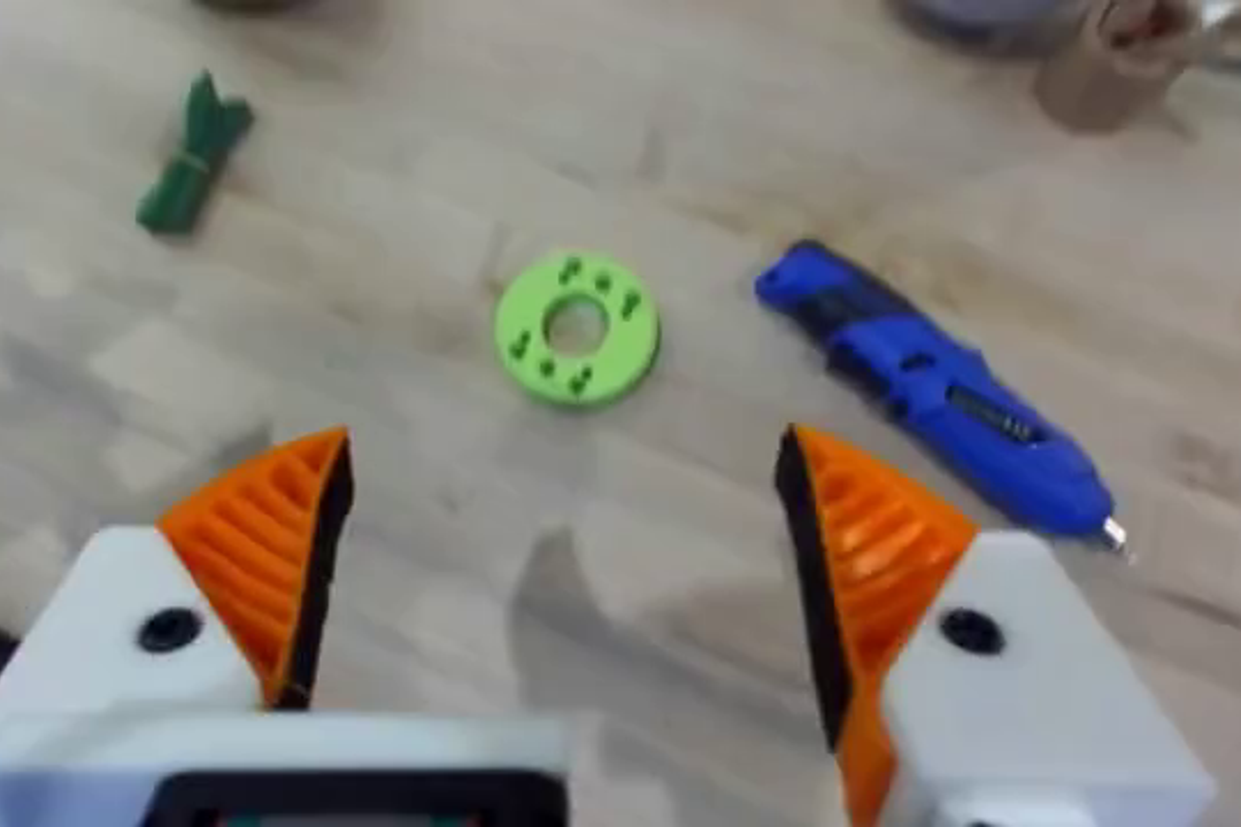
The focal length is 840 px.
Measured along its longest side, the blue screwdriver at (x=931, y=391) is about 23 cm.
